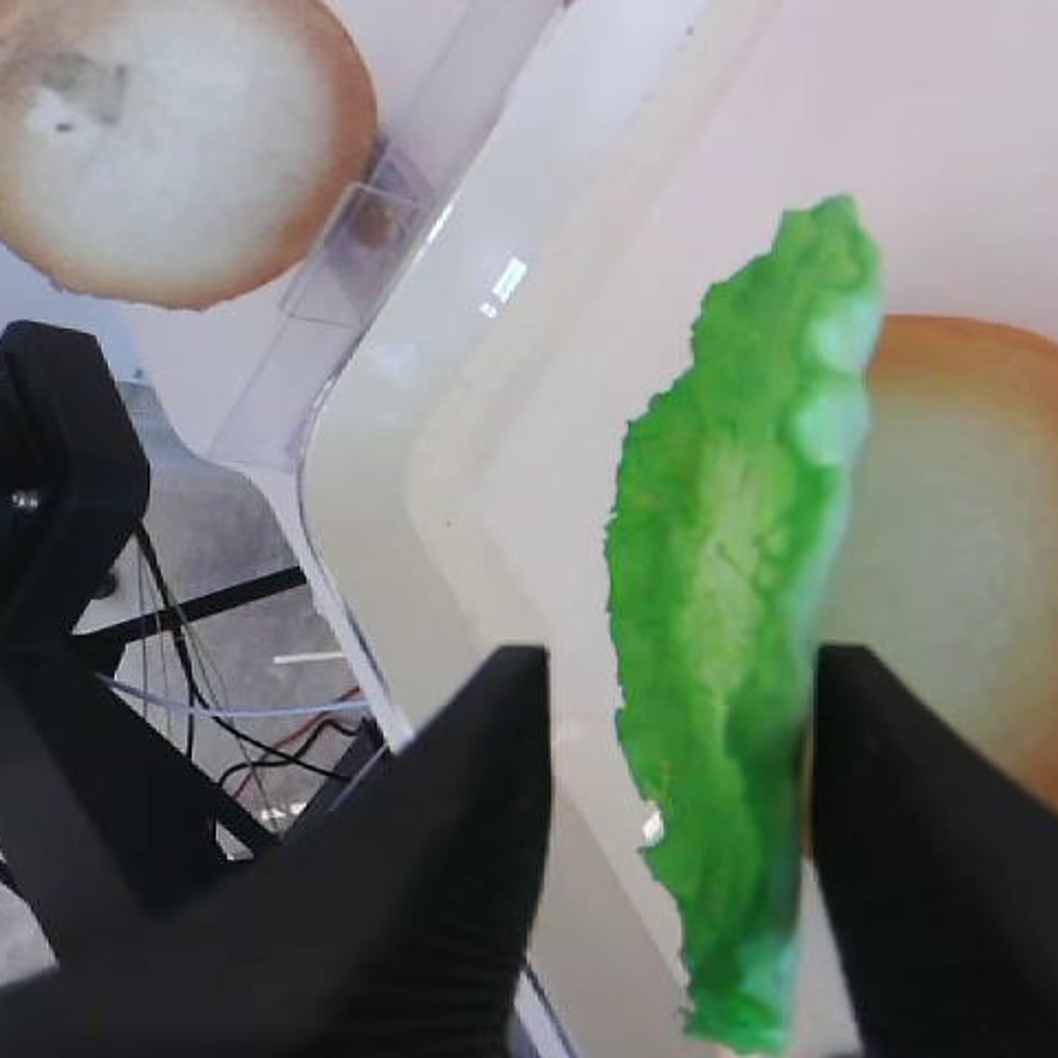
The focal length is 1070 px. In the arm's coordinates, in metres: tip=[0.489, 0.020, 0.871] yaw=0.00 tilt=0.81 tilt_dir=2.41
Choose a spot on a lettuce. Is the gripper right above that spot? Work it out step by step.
Lettuce: pixel (728, 523)
Where the gripper would land: (687, 715)
Offset right in the image ≈ 0.005 m
Offset up in the image ≈ 0.022 m
Image right, in the arm's axes = (cos(yaw), sin(yaw)) = (cos(0.00), sin(0.00)) = (1.000, 0.000)
Image up, in the arm's axes = (-sin(yaw), cos(yaw)) = (0.000, 1.000)
Move = offset right × image right + offset up × image up = 0.005 × (1.000, 0.000) + 0.022 × (0.000, 1.000) = (0.005, 0.022) m
New position = tip + move = (0.489, 0.020) + (0.005, 0.022) = (0.494, 0.042) m
Length of the move = √(0.005² + 0.022²) = 0.023 m
Lined up (within 0.02 m)? 0.023 ≥ 0.02, so no
